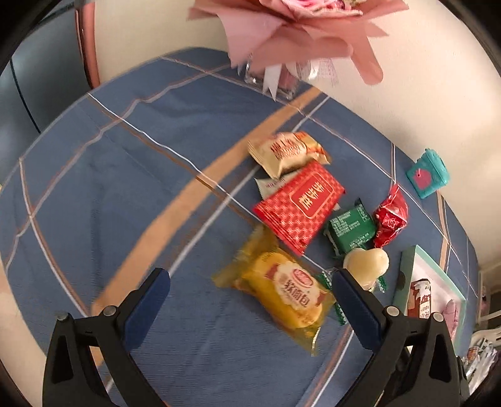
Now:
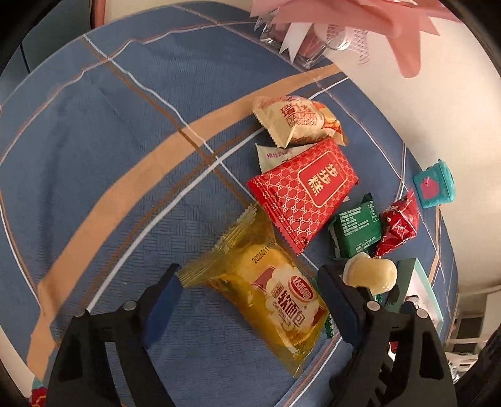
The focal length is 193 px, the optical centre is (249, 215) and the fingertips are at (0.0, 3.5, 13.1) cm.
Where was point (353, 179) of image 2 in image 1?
[339, 190]
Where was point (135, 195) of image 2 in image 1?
[170, 230]
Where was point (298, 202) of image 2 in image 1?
[293, 217]
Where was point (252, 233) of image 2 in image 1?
[261, 245]
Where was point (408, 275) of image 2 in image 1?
[411, 261]
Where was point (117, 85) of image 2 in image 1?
[136, 143]
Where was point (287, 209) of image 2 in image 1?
[285, 223]
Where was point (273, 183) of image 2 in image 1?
[271, 206]
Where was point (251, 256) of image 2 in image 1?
[261, 258]
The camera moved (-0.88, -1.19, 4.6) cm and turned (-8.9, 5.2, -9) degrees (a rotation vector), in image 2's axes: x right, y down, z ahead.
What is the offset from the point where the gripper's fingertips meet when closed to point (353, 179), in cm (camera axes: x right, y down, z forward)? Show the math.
Same point in image 1: (339, 190)
Lens distortion: too large to triangulate
Depth: about 17.0 cm
Right of the camera: about 10.3 cm
Down from the camera: about -3.6 cm
From the fingertips = (right, down, depth) - fingertips = (10.3, -3.6, 17.0) - (0.0, 3.5, 13.1) = (10.3, -7.1, 3.9) cm
Is that point where the fingertips would close? no
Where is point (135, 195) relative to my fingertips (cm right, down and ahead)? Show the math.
Same point in image 1: (170, 230)
Lens distortion: too large to triangulate
Depth: about 12.3 cm
Right of the camera: about -8.4 cm
Down from the camera: about -1.4 cm
From the fingertips = (right, down, depth) - fingertips = (-8.4, -1.4, 12.3) - (0.0, 3.5, 13.1) = (-8.4, -4.9, -0.8) cm
Is that point where the fingertips would close? no
